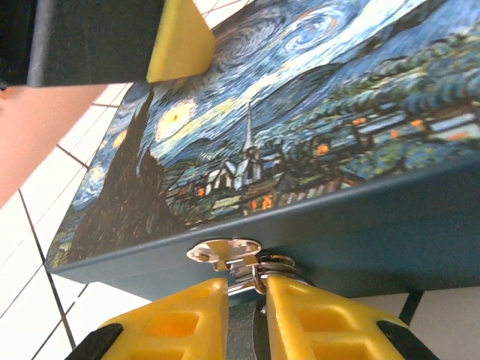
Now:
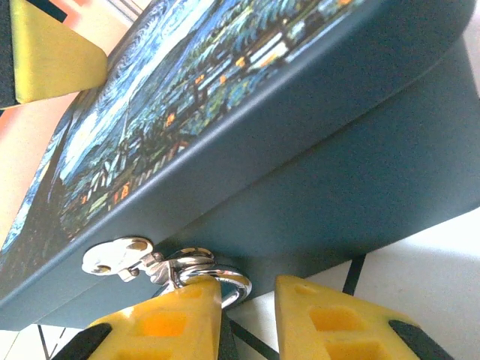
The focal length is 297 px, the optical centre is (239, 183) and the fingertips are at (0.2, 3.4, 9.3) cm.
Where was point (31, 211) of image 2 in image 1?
[111, 176]
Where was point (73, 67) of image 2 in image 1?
[191, 54]
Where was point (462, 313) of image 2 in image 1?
out of view
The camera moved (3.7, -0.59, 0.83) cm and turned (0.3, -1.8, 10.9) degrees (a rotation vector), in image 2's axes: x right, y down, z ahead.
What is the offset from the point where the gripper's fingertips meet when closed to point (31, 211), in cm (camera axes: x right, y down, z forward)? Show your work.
Same point in image 1: (111, 176)
Lens distortion: small
Corrected for the turn = (111, 176) rotated by (-0.3, 1.8, -10.9) degrees = (123, 201)
Parallax in x = 123 - 31 = 92 px
Pixels from centre = 123 - 239 = -116 px
Depth = (focal length * move right - pixels from centre * move ahead) / parallax = (297 * 3.7 - (-116) * 0.83) / 92 = (1098.9 - (-96.28)) / 92 = 1195.18 / 92 = 13.0 cm
Right of the camera = (x - centre x) * depth / focal length = (31 - 239) * 13.0 / 297 = -9.1 cm
Down from the camera = (y - centre y) * depth / focal length = (211 - 183) * 13.0 / 297 = 1.2 cm
From the fingertips = (right, down, depth) - fingertips = (-9.1, 1.2, 13.0) - (0.2, 3.4, 9.3) = (-9.3, -2.2, 3.7) cm
If I closed now, would that point be between the fingertips? no
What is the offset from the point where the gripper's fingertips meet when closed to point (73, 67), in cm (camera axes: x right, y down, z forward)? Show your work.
Same point in image 1: (191, 54)
Lens distortion: small
Corrected for the turn = (191, 54) rotated by (-0.3, 1.8, -10.9) degrees = (177, 67)
Parallax in x = 177 - 73 = 104 px
Pixels from centre = 177 - 239 = -62 px
Depth = (focal length * move right - pixels from centre * move ahead) / parallax = (297 * 3.7 - (-62) * 0.83) / 104 = (1098.9 - (-51.46)) / 104 = 1150.36 / 104 = 11.1 cm
Right of the camera = (x - centre x) * depth / focal length = (73 - 239) * 11.1 / 297 = -6.2 cm
Down from the camera = (y - centre y) * depth / focal length = (67 - 183) * 11.1 / 297 = -4.3 cm
From the fingertips = (right, down, depth) - fingertips = (-6.2, -4.3, 11.1) - (0.2, 3.4, 9.3) = (-6.4, -7.7, 1.8) cm
If I closed now, would that point be between the fingertips? no
